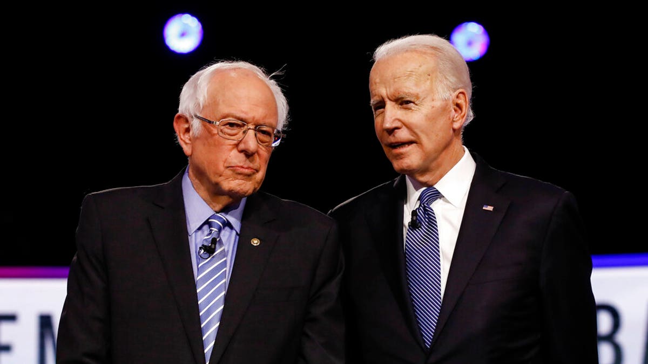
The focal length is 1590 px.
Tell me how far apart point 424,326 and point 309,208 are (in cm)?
62

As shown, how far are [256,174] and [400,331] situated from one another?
70 centimetres

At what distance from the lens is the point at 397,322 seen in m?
5.23

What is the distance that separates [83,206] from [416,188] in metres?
1.25

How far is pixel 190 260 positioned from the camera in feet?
16.2

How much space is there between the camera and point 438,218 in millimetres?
5453

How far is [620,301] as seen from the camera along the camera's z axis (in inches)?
266

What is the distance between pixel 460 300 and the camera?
5070mm

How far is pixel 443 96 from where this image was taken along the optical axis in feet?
18.0

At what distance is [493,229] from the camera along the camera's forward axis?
17.2 ft

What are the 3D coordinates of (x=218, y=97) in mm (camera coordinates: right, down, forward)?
(-343, -277, 5176)

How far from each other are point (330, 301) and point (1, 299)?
2169mm

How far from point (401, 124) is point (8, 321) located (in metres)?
2.26

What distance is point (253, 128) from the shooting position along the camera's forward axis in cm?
518

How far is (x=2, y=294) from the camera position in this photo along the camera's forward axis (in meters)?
6.81

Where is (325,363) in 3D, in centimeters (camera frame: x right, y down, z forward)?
(1, 57, 502)

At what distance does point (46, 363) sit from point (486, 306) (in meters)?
2.49

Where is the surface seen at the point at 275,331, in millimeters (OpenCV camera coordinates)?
(-150, 466, 4918)
